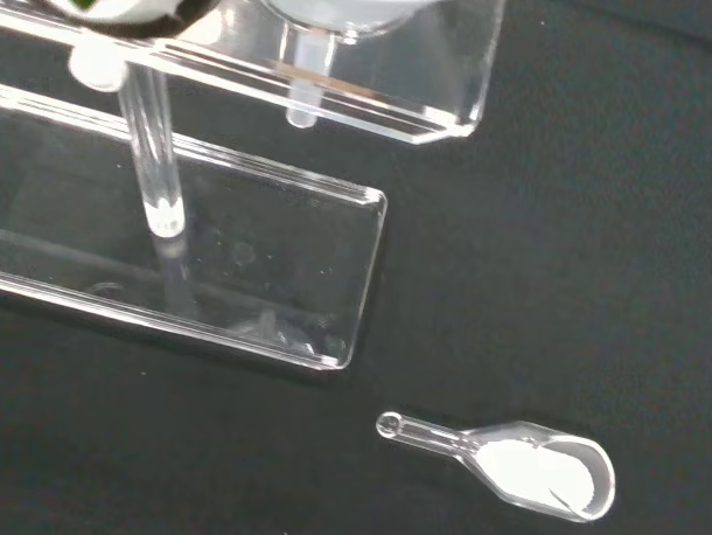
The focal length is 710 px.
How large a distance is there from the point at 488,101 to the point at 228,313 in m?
0.193

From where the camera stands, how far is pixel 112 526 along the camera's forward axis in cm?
28.9

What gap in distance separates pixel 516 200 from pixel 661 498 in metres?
0.161

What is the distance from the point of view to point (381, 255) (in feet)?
1.169

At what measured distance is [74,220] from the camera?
336 millimetres

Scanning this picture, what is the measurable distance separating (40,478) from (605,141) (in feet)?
1.093

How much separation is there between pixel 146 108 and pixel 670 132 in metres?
0.310

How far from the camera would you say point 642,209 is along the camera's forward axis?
394 millimetres

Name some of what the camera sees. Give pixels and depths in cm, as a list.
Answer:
- scoop [526, 465]: 32.0 cm
- funnel [351, 6]: 14.4 cm

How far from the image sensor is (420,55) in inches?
6.78

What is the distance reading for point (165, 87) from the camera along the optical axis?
0.244 m

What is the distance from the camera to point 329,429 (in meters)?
0.319

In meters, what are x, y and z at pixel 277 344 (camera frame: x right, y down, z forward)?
(-0.036, 0.035, 0.329)

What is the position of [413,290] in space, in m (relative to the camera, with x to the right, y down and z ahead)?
(0.029, 0.011, 0.352)

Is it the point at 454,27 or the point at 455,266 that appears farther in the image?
the point at 455,266

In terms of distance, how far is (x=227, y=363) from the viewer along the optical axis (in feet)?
1.057

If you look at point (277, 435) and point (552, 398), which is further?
point (552, 398)

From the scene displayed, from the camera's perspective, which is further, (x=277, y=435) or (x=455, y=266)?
(x=455, y=266)
